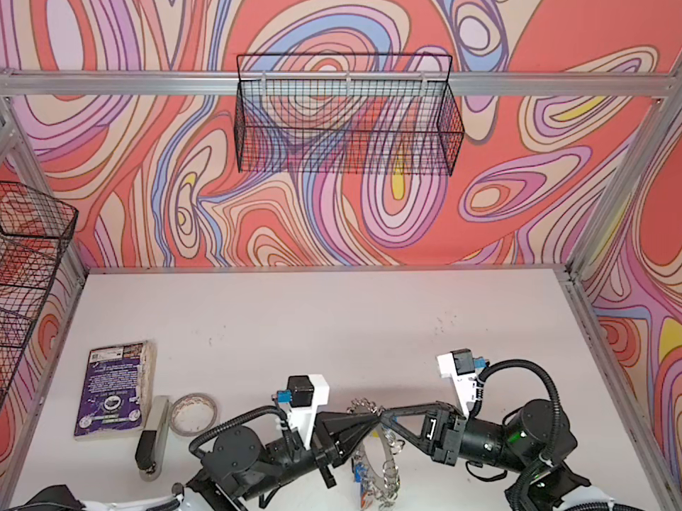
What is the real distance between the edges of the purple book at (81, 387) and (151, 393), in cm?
14.0
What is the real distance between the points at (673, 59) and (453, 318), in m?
0.61
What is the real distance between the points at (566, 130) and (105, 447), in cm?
107.3
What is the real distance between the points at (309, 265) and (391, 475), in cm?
69.0
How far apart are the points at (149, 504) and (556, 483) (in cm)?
48.6
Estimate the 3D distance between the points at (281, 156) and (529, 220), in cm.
59.1
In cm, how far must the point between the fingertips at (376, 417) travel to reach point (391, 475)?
7.9
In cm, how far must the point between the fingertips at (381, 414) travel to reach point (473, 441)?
12.3
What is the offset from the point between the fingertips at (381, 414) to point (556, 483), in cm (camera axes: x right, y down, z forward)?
20.8, 7.4, -6.5
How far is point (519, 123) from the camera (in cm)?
102.2
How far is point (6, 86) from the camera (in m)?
0.90
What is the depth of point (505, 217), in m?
1.19
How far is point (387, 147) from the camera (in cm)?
105.1
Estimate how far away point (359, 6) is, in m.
0.87
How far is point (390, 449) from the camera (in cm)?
69.1
